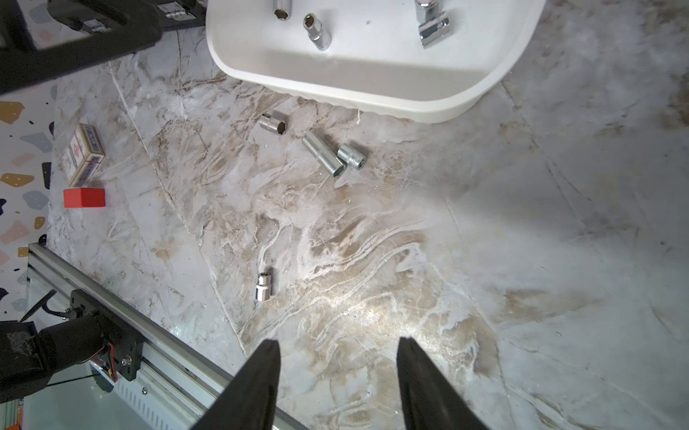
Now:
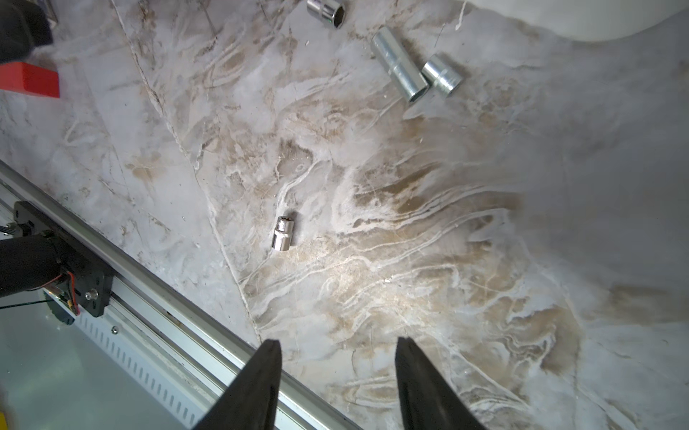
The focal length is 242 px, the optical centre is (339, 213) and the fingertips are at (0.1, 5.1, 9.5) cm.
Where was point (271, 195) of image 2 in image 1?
[253, 257]
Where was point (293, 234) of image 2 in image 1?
[272, 286]
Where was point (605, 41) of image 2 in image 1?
[449, 119]
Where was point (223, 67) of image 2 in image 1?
[213, 169]
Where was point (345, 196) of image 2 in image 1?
[305, 249]
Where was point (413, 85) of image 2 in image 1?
[332, 165]
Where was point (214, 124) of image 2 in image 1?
[209, 210]
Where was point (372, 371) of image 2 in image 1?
[347, 396]
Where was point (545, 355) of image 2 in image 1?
[474, 360]
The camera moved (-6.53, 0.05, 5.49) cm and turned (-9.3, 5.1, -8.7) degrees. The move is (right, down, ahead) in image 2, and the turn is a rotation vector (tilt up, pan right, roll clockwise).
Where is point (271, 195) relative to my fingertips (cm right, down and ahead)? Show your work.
Match in image 1: (253, 257)
Lens distortion: small
Without the rotation = (253, 257) rotated by (9.3, -5.1, 8.7) degrees = (226, 203)
Shift in x = 226 - 271 = -45 px
Pixels from centre = 226 - 339 = -113 px
Depth = (focal length * move right - pixels from centre * move ahead) / shift = (242 * (-6.53) - (-113) * 5.49) / (-45) = (-1580.26 - (-620.37)) / (-45) = -959.89 / (-45) = 21.3 cm
Right of the camera = (x - centre x) * depth / focal length = (271 - 339) * 21.3 / 242 = -6.0 cm
Down from the camera = (y - centre y) * depth / focal length = (195 - 213) * 21.3 / 242 = -1.6 cm
From the fingertips = (right, down, depth) - fingertips = (-6.0, -1.6, 21.3) - (0.1, 5.1, 9.5) = (-6.1, -6.7, 11.8) cm
Would closing now pinch that exact spot? no
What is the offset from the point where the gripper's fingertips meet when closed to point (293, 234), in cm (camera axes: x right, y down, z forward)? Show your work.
Match in image 1: (272, 286)
Lens distortion: small
Without the rotation = (272, 286) rotated by (9.3, -5.1, 8.7) degrees = (243, 234)
Shift in x = 243 - 293 = -50 px
Pixels from centre = 243 - 339 = -96 px
Depth = (focal length * move right - pixels from centre * move ahead) / shift = (242 * (-6.53) - (-96) * 5.49) / (-50) = (-1580.26 - (-527.04)) / (-50) = -1053.22 / (-50) = 21.1 cm
Right of the camera = (x - centre x) * depth / focal length = (293 - 339) * 21.1 / 242 = -4.0 cm
Down from the camera = (y - centre y) * depth / focal length = (234 - 213) * 21.1 / 242 = 1.8 cm
From the fingertips = (right, down, depth) - fingertips = (-4.0, 1.8, 21.1) - (0.1, 5.1, 9.5) = (-4.1, -3.3, 11.6) cm
Would closing now pinch that exact spot? no
